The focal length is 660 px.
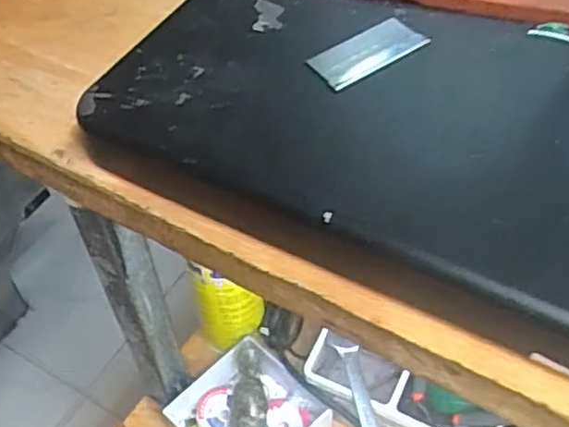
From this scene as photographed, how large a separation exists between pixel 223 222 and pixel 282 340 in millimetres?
422

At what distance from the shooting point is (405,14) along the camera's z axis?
23.4 centimetres

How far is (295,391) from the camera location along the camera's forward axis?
1.885 feet

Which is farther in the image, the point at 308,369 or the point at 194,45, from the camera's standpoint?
the point at 308,369

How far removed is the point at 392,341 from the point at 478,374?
0.082ft

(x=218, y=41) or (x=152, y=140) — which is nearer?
(x=152, y=140)

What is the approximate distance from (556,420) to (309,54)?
0.136 meters

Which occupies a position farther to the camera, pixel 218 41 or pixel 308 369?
pixel 308 369

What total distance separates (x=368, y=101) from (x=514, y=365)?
0.093m

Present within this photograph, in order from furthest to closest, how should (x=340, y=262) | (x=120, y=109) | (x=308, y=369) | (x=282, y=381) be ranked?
(x=282, y=381) → (x=308, y=369) → (x=120, y=109) → (x=340, y=262)

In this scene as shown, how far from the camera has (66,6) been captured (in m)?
0.294

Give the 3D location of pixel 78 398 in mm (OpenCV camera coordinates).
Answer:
(-437, 394, 1366)

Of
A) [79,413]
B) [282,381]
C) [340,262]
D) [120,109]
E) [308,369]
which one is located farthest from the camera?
[79,413]

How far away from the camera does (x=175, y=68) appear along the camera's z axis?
0.742ft

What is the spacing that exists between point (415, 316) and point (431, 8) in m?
0.110

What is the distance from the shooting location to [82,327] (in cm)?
153.7

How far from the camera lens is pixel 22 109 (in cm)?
25.2

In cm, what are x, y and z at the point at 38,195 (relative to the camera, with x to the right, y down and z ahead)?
(-46.1, -3.4, 121.7)

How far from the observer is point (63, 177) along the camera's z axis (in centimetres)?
23.6

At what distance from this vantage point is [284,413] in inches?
22.25

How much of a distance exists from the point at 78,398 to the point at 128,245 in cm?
106.4

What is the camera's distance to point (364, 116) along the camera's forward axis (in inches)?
8.41

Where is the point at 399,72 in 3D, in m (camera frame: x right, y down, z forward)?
(0.038, -0.046, 0.221)
